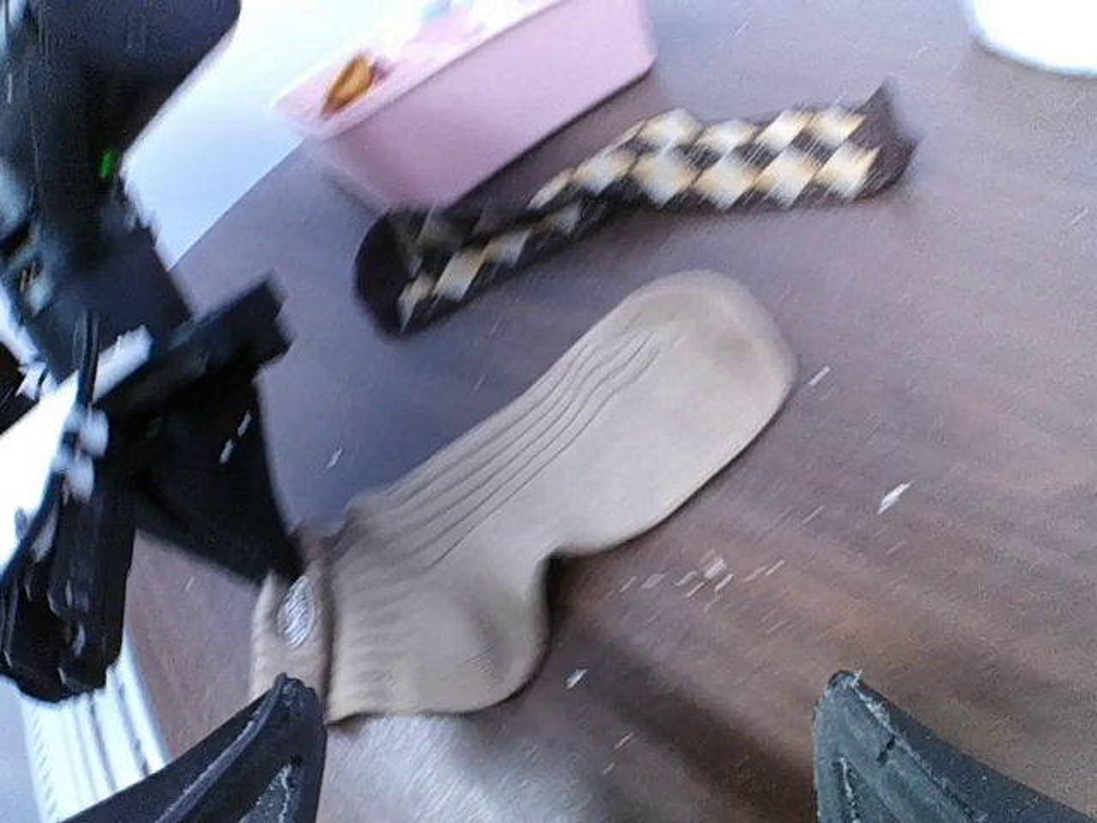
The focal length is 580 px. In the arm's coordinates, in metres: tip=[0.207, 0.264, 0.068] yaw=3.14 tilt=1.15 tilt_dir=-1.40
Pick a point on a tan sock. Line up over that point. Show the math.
Tan sock: pixel (432, 566)
Going straight down, the gripper lands at: (646, 749)
Offset right in the picture ≈ -0.068 m
Offset up in the picture ≈ 0.065 m
Picture right, in the arm's axes = (cos(yaw), sin(yaw)) = (cos(3.14), sin(3.14)) = (-1.000, 0.002)
Picture up, in the arm's axes = (-sin(yaw), cos(yaw)) = (-0.002, -1.000)
Move = offset right × picture right + offset up × picture up = -0.068 × (-1.000, 0.002) + 0.065 × (-0.002, -1.000) = (0.068, -0.065) m
Goal = tip + move = (0.207, 0.264) + (0.068, -0.065) = (0.275, 0.199) m
Length of the move = √(0.068² + (-0.065)²) = 0.094 m
Lined up before moving (within 0.02 m)? 0.094 ≥ 0.02, so no
